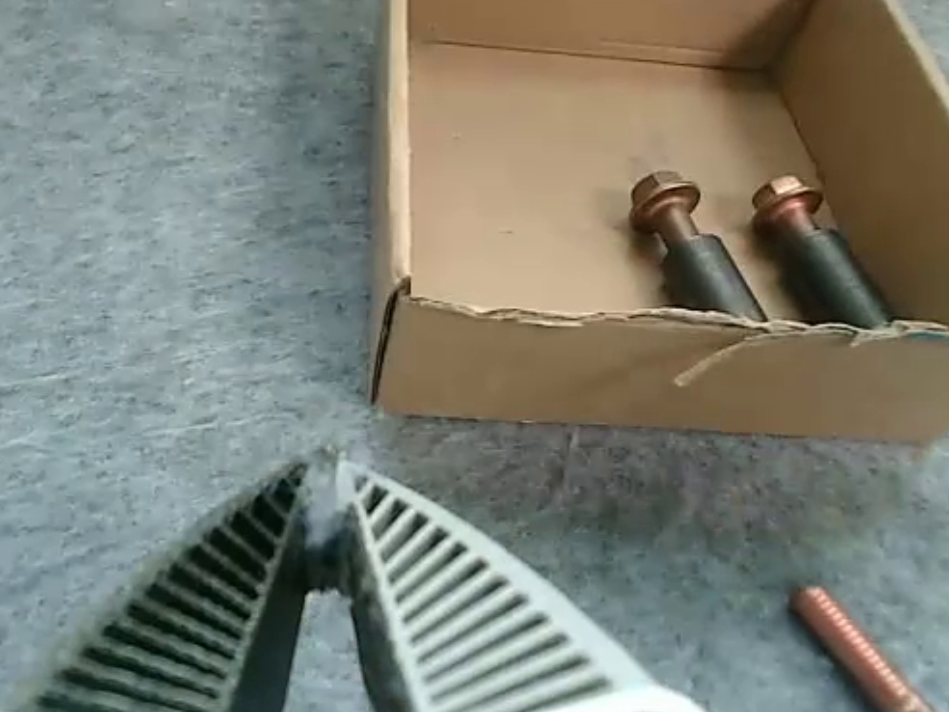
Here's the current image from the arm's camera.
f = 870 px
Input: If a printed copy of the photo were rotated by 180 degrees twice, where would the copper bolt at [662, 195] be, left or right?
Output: right
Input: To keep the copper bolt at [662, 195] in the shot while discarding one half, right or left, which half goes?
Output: left
